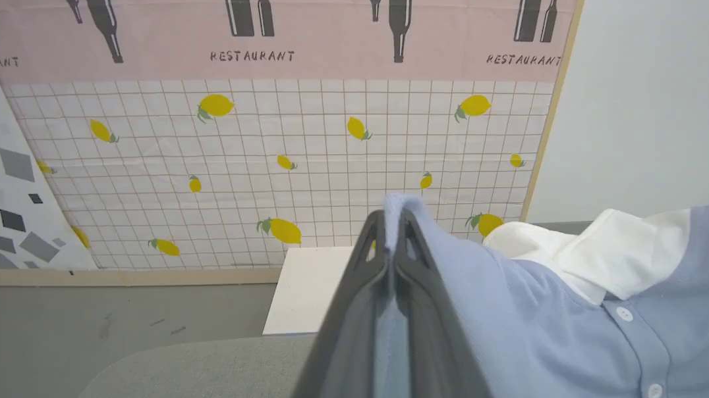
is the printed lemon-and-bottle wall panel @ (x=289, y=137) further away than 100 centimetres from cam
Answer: nope
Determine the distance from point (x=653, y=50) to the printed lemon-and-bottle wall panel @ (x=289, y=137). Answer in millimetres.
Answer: 1013 millimetres
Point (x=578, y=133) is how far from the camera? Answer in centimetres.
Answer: 92.4 centimetres
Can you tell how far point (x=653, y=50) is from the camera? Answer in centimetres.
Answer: 79.9 centimetres
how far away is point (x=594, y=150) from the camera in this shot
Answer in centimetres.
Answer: 95.0 centimetres
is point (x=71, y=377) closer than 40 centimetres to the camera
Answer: nope
